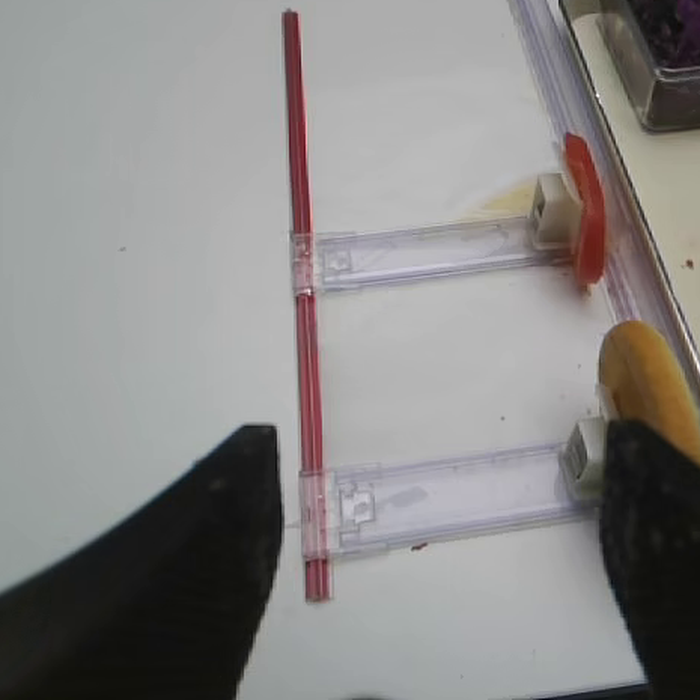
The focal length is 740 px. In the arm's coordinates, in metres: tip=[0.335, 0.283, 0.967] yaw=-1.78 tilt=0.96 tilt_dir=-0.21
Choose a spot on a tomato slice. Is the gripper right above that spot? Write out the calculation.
Tomato slice: pixel (587, 226)
Spot straight below the gripper: (437, 666)
Error right in the picture ≈ 0.074 m
Error up in the picture ≈ 0.182 m
Picture right, in the arm's axes = (cos(yaw), sin(yaw)) = (cos(-1.78), sin(-1.78)) = (-0.208, -0.978)
Picture up, in the arm's axes = (-sin(yaw), cos(yaw)) = (0.978, -0.208)
Move = error right · picture right + error up · picture up = 0.074 · (-0.208, -0.978) + 0.182 · (0.978, -0.208) = (0.163, -0.110) m
New position = tip + move = (0.335, 0.283) + (0.163, -0.110) = (0.498, 0.173) m
Distance to move = √(0.163² + (-0.110)²) = 0.197 m
Lined up (within 0.02 m)? 0.197 ≥ 0.02, so no
